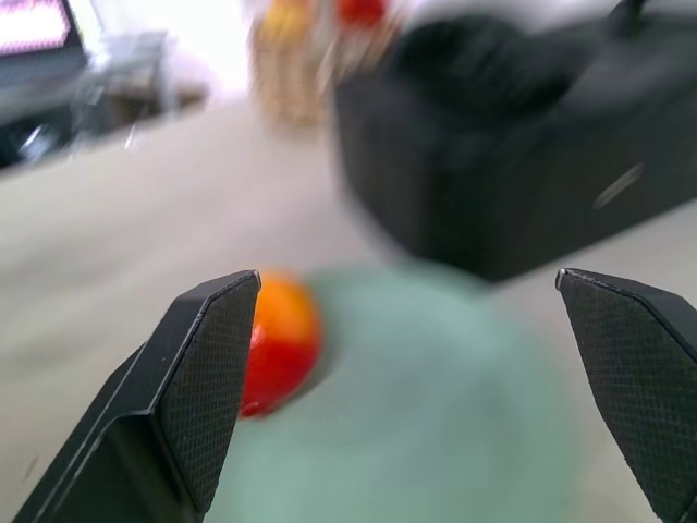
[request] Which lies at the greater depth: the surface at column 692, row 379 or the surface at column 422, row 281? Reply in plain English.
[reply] It would be the surface at column 422, row 281.
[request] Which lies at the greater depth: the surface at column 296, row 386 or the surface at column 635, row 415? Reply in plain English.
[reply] It would be the surface at column 296, row 386.
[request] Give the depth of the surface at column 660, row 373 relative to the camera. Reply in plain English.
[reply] I'd estimate 0.070 m.
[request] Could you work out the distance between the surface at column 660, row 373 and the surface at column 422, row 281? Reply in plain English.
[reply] I'd say 0.229 m.
